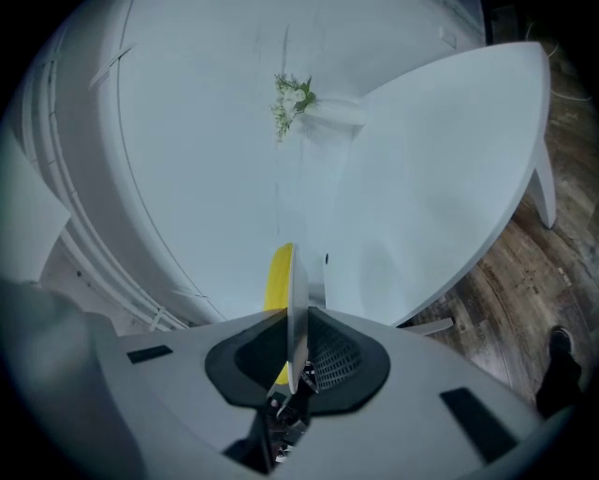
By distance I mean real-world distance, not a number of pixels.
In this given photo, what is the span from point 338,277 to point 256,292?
3.814ft

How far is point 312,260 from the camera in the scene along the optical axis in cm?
105.8

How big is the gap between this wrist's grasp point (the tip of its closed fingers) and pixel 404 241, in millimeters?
222

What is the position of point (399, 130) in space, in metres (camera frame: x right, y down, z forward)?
(0.213, -0.234, 0.223)

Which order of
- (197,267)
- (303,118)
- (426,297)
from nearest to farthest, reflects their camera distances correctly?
(426,297)
(303,118)
(197,267)

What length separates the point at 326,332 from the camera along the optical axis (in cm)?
8.2

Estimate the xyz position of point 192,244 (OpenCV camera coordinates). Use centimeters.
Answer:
(-91.7, 4.0, 103.2)

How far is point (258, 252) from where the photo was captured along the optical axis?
1043 millimetres

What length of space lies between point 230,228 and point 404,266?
962 mm

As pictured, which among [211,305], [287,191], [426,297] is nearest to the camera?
[426,297]

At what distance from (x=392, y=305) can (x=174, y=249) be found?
1638 mm

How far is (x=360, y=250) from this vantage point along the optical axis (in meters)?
0.396

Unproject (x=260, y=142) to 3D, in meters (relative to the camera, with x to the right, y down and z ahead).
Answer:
(-0.182, -0.445, 0.560)

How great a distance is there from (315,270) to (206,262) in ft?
3.306

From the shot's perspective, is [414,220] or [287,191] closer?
[414,220]

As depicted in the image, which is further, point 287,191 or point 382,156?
point 287,191

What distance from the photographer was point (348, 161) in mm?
566

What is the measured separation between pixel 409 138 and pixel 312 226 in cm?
68.4

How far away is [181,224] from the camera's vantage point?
0.901 meters

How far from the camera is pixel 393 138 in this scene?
0.246 m

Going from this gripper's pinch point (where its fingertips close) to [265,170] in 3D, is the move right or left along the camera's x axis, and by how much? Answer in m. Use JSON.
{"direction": "left", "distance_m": 0.166}

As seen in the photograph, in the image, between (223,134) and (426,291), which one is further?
(223,134)

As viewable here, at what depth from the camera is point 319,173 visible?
64.7 cm

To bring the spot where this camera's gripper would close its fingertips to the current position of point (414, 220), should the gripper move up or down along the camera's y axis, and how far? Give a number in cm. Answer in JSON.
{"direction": "up", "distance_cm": 8.4}

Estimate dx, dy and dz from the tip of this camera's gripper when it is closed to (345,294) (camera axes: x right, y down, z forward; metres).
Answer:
(0.166, 0.141, 0.358)

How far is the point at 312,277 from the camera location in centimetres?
120.5

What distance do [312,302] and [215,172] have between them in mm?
1523
